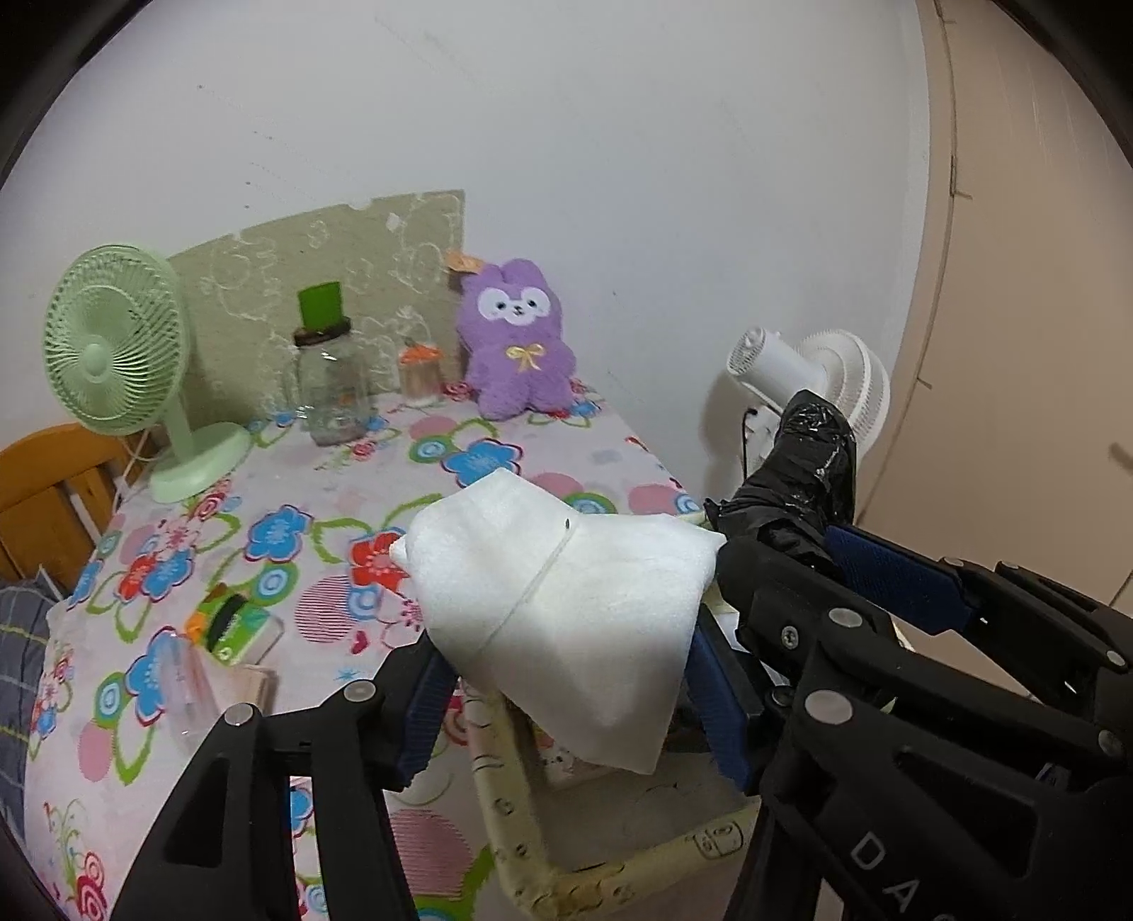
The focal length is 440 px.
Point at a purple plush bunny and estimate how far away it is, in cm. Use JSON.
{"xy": [509, 321], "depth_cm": 49.1}
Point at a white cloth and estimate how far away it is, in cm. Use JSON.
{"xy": [552, 606], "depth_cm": 10.4}
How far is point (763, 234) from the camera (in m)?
0.624
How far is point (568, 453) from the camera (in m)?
0.459
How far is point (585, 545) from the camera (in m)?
0.122
